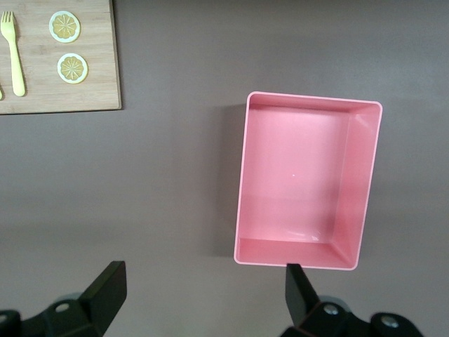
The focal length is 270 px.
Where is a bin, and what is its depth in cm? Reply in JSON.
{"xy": [361, 182], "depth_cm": 52.4}
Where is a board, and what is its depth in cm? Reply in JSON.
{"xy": [42, 98], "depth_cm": 56.0}
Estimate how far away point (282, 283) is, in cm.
63.7
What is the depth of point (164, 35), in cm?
55.1
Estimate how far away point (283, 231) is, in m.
0.618
